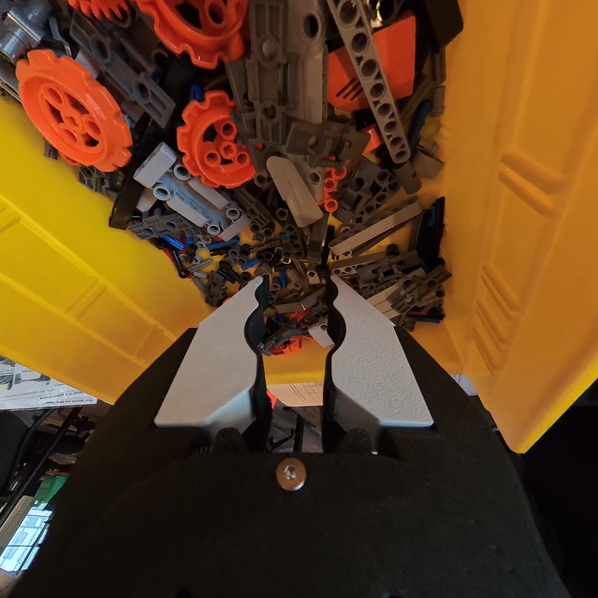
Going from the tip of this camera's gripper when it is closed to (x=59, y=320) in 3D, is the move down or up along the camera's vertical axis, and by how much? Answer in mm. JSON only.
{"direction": "down", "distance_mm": 25}

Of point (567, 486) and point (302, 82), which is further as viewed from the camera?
point (567, 486)

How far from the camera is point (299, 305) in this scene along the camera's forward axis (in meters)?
0.185

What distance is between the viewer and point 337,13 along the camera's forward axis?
71 millimetres

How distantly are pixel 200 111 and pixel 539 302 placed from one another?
0.141 meters

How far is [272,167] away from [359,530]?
0.390ft

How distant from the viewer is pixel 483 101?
82 mm

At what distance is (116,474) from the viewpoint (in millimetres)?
54

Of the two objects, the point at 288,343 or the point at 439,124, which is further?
the point at 288,343

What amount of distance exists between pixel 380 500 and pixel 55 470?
481.7 centimetres

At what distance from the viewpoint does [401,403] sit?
0.067 meters

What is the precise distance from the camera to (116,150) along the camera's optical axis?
108mm

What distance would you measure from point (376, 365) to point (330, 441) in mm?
181

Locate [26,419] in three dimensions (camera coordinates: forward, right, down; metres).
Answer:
(1.237, -1.343, 0.592)

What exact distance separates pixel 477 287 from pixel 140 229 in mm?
186

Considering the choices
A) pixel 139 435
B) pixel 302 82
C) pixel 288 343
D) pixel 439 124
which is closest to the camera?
pixel 139 435

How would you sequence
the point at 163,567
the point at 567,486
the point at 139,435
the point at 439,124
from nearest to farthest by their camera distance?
the point at 163,567 < the point at 139,435 < the point at 439,124 < the point at 567,486

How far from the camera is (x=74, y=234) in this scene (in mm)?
134

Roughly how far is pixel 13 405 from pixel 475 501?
1213mm

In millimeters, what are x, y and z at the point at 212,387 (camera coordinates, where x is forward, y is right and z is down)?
(72, -25, 25)

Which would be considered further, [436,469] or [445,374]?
[445,374]

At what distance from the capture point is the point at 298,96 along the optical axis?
9.2 centimetres

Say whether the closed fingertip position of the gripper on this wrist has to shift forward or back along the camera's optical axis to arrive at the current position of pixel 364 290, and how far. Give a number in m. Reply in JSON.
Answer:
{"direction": "forward", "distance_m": 0.026}

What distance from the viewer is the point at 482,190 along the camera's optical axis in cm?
9.6

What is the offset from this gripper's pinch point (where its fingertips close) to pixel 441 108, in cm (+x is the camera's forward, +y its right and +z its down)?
(-4.7, 6.0, -6.6)

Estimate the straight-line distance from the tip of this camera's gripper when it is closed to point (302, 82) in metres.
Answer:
0.089

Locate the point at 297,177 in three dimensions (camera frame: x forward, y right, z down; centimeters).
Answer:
(11.4, -0.1, -5.5)
